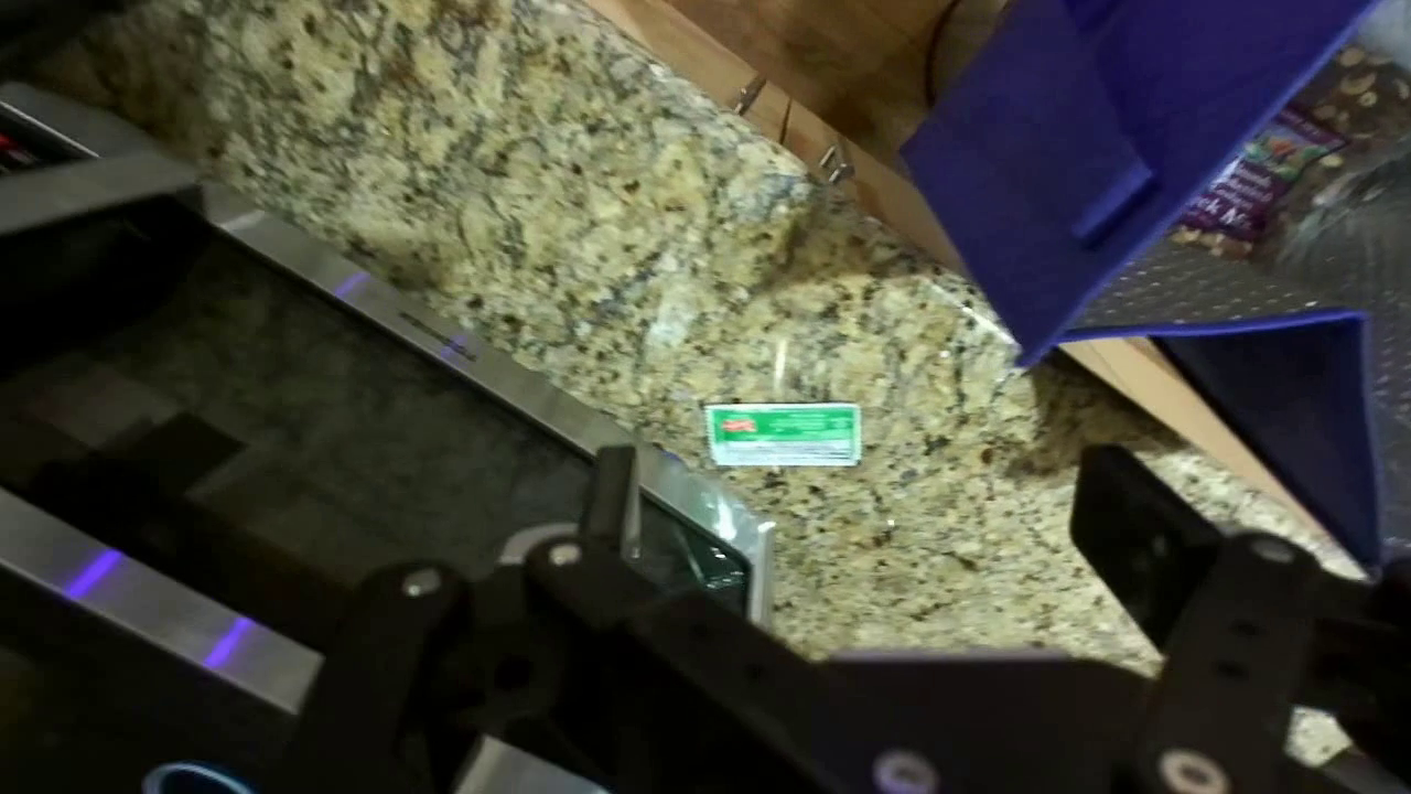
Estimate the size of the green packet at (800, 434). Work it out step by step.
Actual span ≈ 9.4 cm
Edge pixels: (708, 434), (860, 434)
Span in pixels = 860 − 708 = 152 px
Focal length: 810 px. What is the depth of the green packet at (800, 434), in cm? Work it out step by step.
Depth = focal length × actual span / span in pixels = 810 × 9.4 / 152 = 50.1 cm
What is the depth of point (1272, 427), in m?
0.399
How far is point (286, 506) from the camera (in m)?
0.316
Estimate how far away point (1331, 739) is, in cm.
55.3
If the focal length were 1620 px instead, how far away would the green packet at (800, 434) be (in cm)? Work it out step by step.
Depth = focal length × actual span / span in pixels = 1620 × 9.4 / 152 = 100.2 cm
